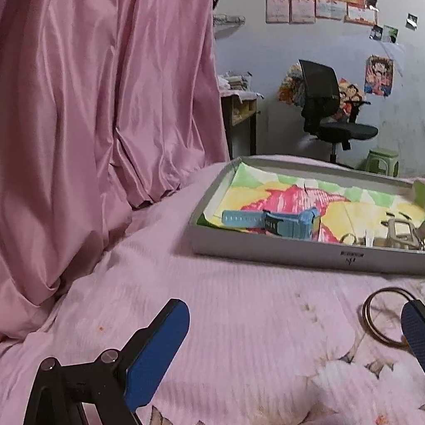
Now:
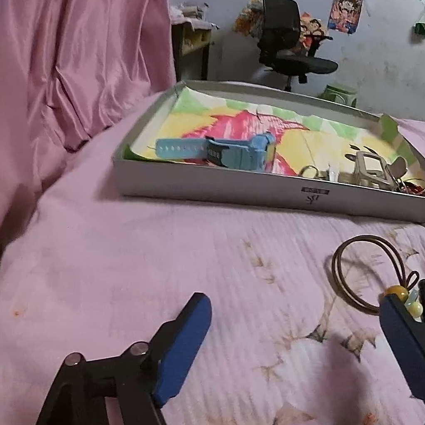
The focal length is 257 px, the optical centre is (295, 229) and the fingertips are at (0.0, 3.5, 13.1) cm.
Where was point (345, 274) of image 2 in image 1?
[373, 318]
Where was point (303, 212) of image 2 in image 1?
[342, 271]
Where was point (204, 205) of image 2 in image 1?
[263, 265]
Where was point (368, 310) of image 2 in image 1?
[390, 344]
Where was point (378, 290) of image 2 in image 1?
[400, 331]
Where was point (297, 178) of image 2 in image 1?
[338, 245]
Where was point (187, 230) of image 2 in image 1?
[249, 283]
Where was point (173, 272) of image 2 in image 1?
[239, 312]
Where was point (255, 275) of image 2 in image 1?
[303, 316]
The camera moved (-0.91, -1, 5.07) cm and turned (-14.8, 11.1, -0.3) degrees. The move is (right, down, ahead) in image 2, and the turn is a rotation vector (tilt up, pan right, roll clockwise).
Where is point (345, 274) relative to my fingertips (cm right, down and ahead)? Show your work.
Match in image 1: (373, 318)
Lens distortion: too large to triangulate
Depth ≈ 16.7 cm
Right of the camera = (x - centre x) · depth / focal length = (345 - 295) · 16.7 / 257 = 3.2 cm
Down from the camera = (y - centre y) · depth / focal length = (274 - 229) · 16.7 / 257 = 2.9 cm
From the fingertips = (right, down, depth) - fingertips = (3.2, 2.9, 16.7) - (0.0, 3.5, 13.1) = (3.2, -0.6, 3.6) cm
Between the fingers? no
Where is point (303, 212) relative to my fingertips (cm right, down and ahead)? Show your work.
Match in image 1: (342, 271)
Lens distortion: too large to triangulate
Depth ≈ 21.1 cm
Right of the camera = (x - centre x) · depth / focal length = (303 - 295) · 21.1 / 257 = 0.7 cm
Down from the camera = (y - centre y) · depth / focal length = (212 - 229) · 21.1 / 257 = -1.4 cm
From the fingertips = (right, down, depth) - fingertips = (0.7, -1.4, 21.1) - (0.0, 3.5, 13.1) = (0.7, -4.9, 8.0) cm
Between the fingers? no
